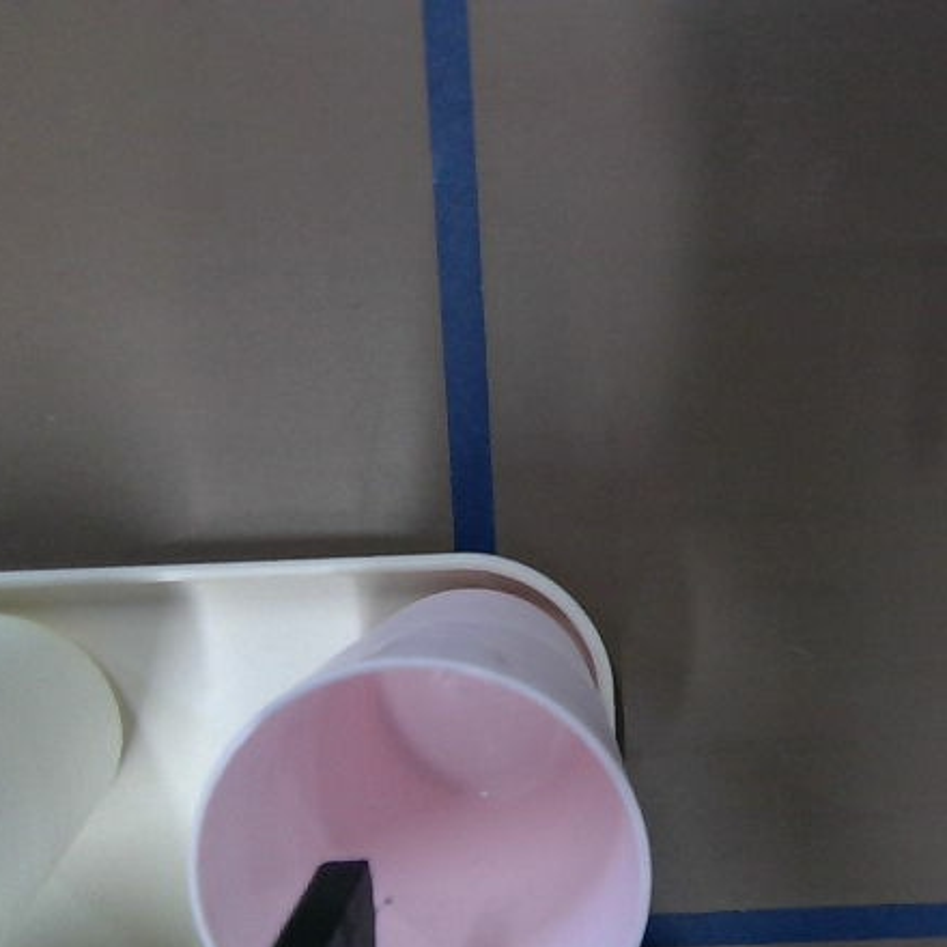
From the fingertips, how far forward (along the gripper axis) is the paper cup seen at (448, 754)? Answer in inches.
About 3.5 inches.
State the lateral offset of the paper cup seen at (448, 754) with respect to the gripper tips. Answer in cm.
5.3 centimetres left.
